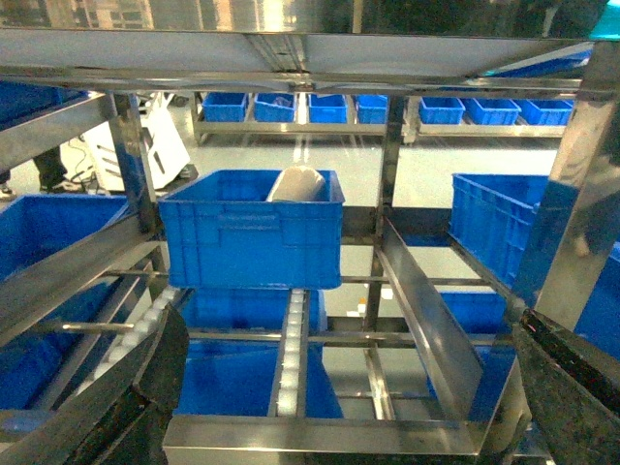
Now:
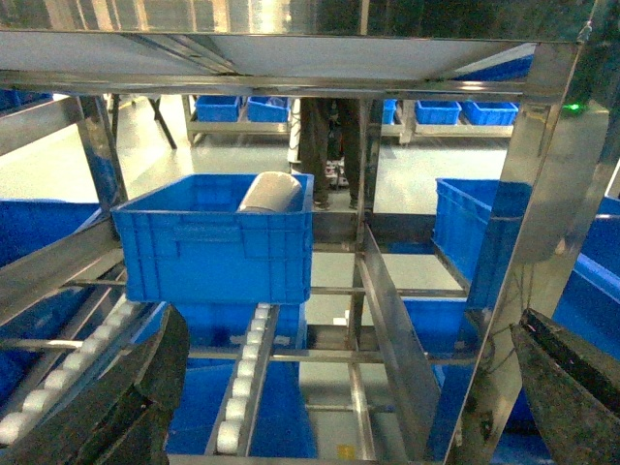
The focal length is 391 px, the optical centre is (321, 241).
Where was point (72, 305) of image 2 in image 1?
[102, 296]
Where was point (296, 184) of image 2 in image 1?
[320, 179]
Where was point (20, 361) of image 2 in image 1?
[59, 348]
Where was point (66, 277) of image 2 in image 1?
[103, 267]
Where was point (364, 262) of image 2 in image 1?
[384, 253]
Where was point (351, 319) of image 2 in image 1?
[367, 311]
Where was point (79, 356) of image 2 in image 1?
[135, 335]
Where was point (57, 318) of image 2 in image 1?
[90, 308]
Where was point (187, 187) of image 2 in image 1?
[214, 182]
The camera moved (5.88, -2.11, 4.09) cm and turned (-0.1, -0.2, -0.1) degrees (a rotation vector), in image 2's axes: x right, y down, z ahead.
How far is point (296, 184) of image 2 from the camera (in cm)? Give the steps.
In image 1: (320, 179)
Lens distortion: small
With the camera's turn undone = (320, 179) rotated by (0.1, 0.2, 0.1) degrees = (321, 178)
Disparity in x = 321 - 296 = 25 px
Pixels from centre = 321 - 321 = 0 px
Depth = (focal length * move right - pixels from centre * move ahead) / disparity = (391 * 5.88 - 0 * 4.09) / 25 = (2299.08 - 0) / 25 = 2299.08 / 25 = 92.0 cm
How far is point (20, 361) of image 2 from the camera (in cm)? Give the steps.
In image 1: (59, 348)
Lens distortion: small
With the camera's turn undone = (59, 348) rotated by (0.1, 0.2, 0.1) degrees = (61, 347)
Disparity in x = 61 - 20 = 41 px
Pixels from centre = 61 - 321 = -260 px
Depth = (focal length * move right - pixels from centre * move ahead) / disparity = (391 * 5.88 - (-260) * 4.09) / 41 = (2299.08 - (-1063.4)) / 41 = 3362.48 / 41 = 82.0 cm
